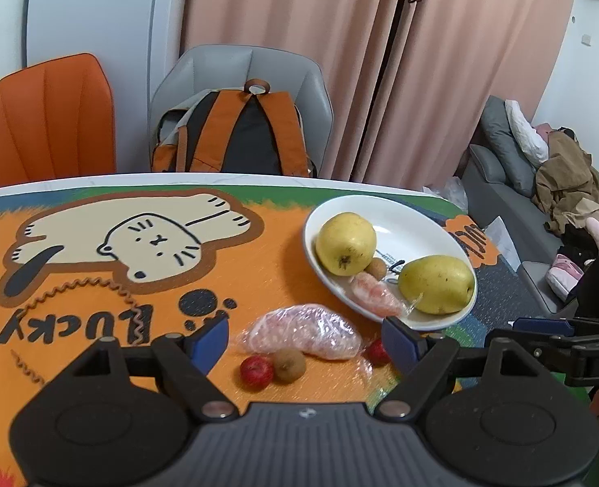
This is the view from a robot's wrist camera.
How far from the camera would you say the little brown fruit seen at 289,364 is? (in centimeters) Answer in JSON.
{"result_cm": 21.6}
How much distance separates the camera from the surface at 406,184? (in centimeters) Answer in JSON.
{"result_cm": 195.8}
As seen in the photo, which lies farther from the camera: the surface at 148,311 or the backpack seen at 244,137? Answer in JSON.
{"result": "backpack seen at 244,137"}
